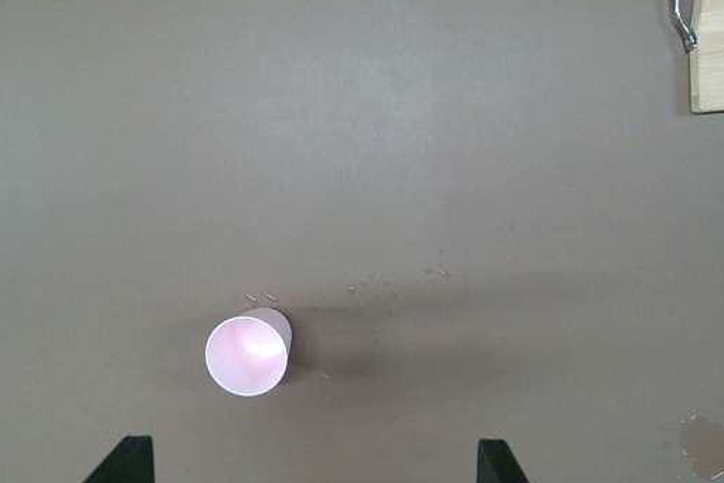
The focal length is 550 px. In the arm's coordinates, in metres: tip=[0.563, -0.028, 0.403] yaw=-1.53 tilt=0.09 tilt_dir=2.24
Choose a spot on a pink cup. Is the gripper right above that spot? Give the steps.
Pink cup: at (250, 344)
Where the gripper would land: (371, 248)
Gap right in the image: about -0.129 m
Gap up in the image: about -0.099 m
Image right, in the arm's axes = (cos(yaw), sin(yaw)) = (cos(-1.53), sin(-1.53)) = (0.041, -0.999)
Image up, in the arm's axes = (-sin(yaw), cos(yaw)) = (0.999, 0.041)
Move = gap right * image right + gap up * image up = -0.129 * (0.041, -0.999) + (-0.099) * (0.999, 0.041) = (-0.104, 0.125) m
Target = tip + move = (0.563, -0.028) + (-0.104, 0.125) = (0.459, 0.097) m
Distance to move = sqrt((-0.104)^2 + 0.125^2) = 0.163 m
Lined up (within 0.02 m)? 0.163 >= 0.02, so no
